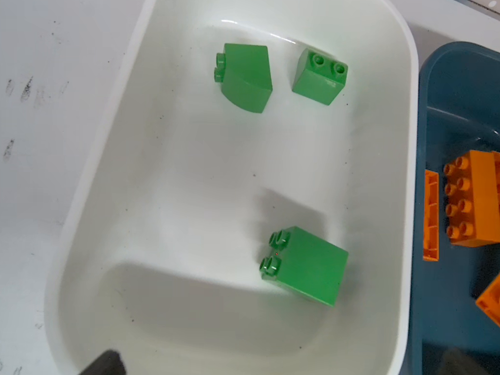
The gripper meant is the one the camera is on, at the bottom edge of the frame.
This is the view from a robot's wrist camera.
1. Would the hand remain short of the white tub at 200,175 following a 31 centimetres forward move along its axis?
No
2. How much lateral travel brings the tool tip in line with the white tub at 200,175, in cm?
left by 5.1
